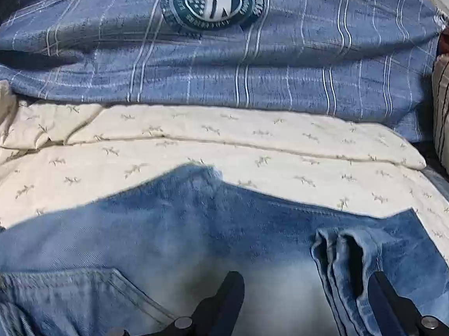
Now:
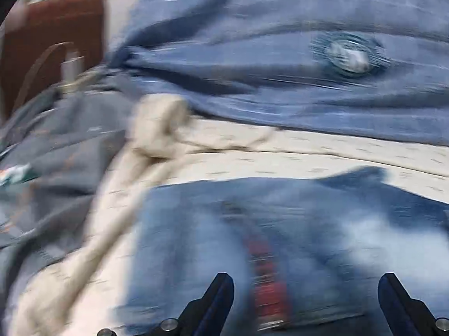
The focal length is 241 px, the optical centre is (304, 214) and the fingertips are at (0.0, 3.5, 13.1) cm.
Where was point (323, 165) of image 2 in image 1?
[145, 157]
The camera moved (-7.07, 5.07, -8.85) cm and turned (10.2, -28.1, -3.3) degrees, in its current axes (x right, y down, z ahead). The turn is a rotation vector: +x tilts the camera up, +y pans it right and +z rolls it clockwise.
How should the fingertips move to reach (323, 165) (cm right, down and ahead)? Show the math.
Same point in image 1: (145, 157)
Lens distortion: too large to triangulate
Estimated depth ≈ 35.5 cm
Right of the camera ≈ 2.8 cm
Down from the camera ≈ -7.4 cm
From the fingertips = (right, down, depth) - fingertips = (2.8, -7.4, 35.5) - (0.0, 3.5, 13.1) = (2.8, -10.9, 22.4) cm
Would the fingertips close on that exact spot? no
